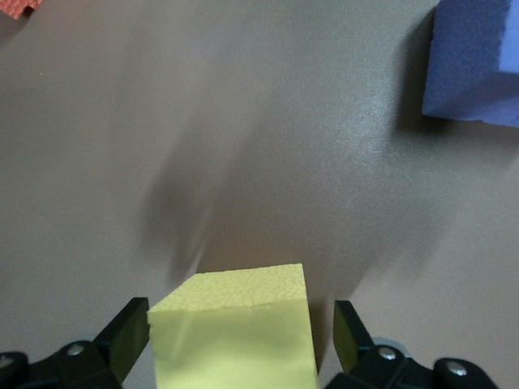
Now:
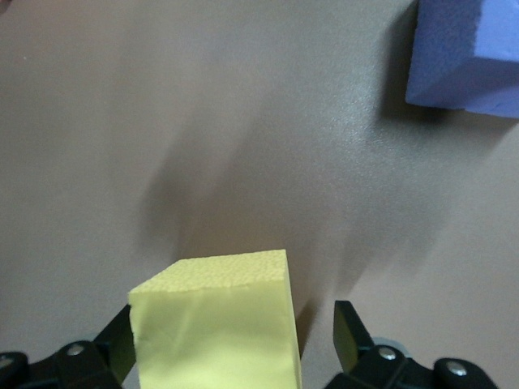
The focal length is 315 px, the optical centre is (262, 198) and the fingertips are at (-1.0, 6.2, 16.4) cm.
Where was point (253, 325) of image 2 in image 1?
[274, 342]
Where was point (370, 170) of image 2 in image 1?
[387, 183]
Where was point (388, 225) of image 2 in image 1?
[405, 239]
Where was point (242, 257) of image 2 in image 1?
[259, 271]
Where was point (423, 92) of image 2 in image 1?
[442, 105]
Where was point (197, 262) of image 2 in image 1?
[213, 277]
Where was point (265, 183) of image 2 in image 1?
[280, 196]
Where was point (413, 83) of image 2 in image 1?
[430, 96]
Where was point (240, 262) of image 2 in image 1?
[257, 277]
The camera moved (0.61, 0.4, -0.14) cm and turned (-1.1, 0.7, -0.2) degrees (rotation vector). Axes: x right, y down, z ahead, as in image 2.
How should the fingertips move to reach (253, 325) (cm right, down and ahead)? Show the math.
In image 1: (274, 342)
Lens distortion: small
Without the rotation = (274, 342) rotated by (1.1, -0.7, 0.2) degrees = (270, 335)
Parallax in x = 270 − 253 = 17 px
Pixels from centre = 270 − 262 = 8 px
Depth = (focal length × move right − pixels from centre × move ahead) / parallax = (315 × 0.61 − 8 × (-0.14)) / 17 = (192.15 − (-1.12)) / 17 = 193.27 / 17 = 11.4 cm
Right of the camera = (x − centre x) × depth / focal length = (253 − 262) × 11.4 / 315 = -0.3 cm
Down from the camera = (y − centre y) × depth / focal length = (325 − 198) × 11.4 / 315 = 4.6 cm
Offset = (right, down, depth) − fingertips = (-0.3, 4.6, 11.4) − (-1.0, 6.2, 16.4) = (0.7, -1.6, -5.0) cm
Between the fingers? no
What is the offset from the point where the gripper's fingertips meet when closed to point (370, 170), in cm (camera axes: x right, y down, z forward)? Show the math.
In image 1: (387, 183)
Lens distortion: small
Without the rotation = (387, 183) rotated by (1.1, -0.7, 0.2) degrees = (383, 177)
Parallax in x = 383 − 370 = 13 px
Pixels from centre = 383 − 262 = 121 px
Depth = (focal length × move right − pixels from centre × move ahead) / parallax = (315 × 0.61 − 121 × (-0.14)) / 13 = (192.15 − (-16.94)) / 13 = 209.09 / 13 = 16.1 cm
Right of the camera = (x − centre x) × depth / focal length = (370 − 262) × 16.1 / 315 = 5.5 cm
Down from the camera = (y − centre y) × depth / focal length = (170 − 198) × 16.1 / 315 = -1.4 cm
Offset = (right, down, depth) − fingertips = (5.5, -1.4, 16.1) − (-1.0, 6.2, 16.4) = (6.5, -7.6, -0.3) cm
Between the fingers? no
